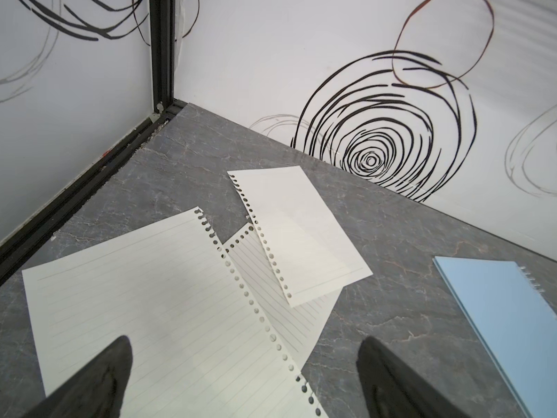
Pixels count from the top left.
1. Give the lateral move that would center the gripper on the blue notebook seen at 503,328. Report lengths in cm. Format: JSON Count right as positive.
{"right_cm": 35.2}
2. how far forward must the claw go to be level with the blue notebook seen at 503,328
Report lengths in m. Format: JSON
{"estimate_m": 0.155}
